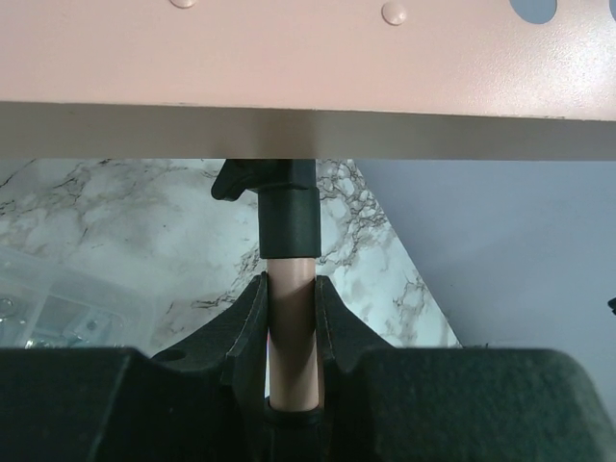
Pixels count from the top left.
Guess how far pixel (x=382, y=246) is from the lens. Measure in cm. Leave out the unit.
46.5
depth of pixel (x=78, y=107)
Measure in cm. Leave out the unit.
8.2
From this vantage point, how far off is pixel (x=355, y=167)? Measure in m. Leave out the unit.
0.475
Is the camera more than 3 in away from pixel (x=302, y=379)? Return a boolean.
true
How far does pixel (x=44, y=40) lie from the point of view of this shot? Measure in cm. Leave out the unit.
8.0
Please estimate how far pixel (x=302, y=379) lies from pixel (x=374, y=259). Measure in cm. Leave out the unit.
32.3
